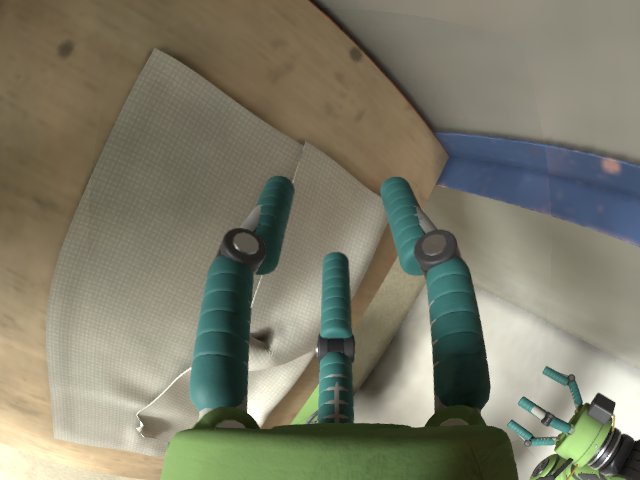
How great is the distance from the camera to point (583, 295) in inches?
14.07

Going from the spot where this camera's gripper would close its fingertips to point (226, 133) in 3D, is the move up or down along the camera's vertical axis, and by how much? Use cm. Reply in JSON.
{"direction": "up", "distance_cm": 5.7}

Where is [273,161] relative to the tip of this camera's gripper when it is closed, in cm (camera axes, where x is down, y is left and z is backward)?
(-4.4, 3.6, -4.7)

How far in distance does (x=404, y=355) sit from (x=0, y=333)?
125.9 cm

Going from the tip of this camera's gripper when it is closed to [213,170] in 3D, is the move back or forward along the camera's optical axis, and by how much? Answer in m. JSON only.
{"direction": "forward", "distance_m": 0.031}

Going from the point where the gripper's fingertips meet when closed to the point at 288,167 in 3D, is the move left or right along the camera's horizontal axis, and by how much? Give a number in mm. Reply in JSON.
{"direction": "left", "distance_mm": 28}

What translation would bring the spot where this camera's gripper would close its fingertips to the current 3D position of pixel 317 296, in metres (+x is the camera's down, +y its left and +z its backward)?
(0.046, 0.009, -0.085)

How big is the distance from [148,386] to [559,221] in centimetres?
40.5

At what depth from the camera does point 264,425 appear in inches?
9.78

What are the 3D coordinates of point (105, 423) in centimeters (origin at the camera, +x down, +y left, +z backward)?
(14.8, 17.3, -16.0)

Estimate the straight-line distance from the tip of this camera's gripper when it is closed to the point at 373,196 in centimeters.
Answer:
10.2

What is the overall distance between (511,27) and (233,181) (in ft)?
0.589

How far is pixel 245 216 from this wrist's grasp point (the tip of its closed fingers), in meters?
0.074

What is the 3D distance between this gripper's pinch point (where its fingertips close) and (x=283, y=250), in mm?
77

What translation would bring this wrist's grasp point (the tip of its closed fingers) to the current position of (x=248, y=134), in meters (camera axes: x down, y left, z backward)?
(-0.058, 0.050, -0.034)

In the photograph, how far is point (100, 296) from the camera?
0.143m

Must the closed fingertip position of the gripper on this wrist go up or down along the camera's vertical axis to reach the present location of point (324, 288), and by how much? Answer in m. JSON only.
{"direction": "down", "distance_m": 0.027}

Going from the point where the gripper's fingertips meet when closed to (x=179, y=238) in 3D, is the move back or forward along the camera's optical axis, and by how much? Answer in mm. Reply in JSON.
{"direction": "forward", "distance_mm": 32}

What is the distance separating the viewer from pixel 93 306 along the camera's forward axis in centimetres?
14.2

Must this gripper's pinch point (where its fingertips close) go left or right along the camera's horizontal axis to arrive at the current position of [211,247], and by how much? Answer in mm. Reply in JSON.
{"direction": "left", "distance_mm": 75}
